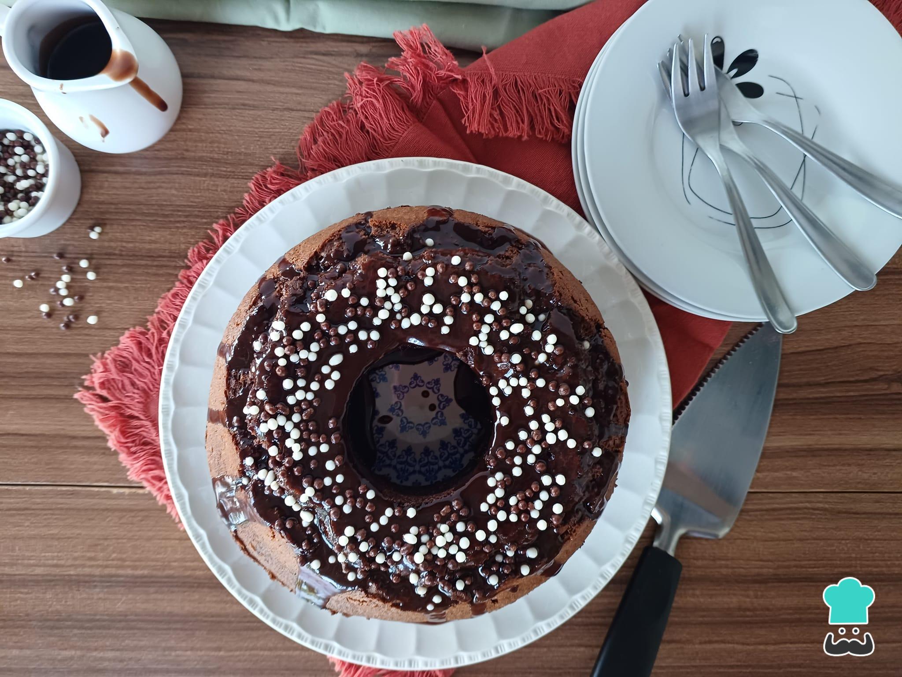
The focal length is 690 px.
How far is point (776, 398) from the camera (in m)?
0.461
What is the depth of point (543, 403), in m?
0.362
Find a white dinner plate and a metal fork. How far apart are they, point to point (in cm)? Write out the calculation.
White dinner plate: at (318, 216), depth ~ 42.0 cm
Metal fork: at (708, 139), depth ~ 41.0 cm
Gap across the image ~ 23.9 cm
Depth gap = 42.0 - 41.0 = 1.0 cm
Total distance = sqrt(gap across the image**2 + depth gap**2) = sqrt(23.9**2 + 1.0**2) = 23.9 cm
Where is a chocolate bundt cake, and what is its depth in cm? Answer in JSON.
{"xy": [329, 416], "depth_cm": 36.6}
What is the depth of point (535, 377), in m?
0.360
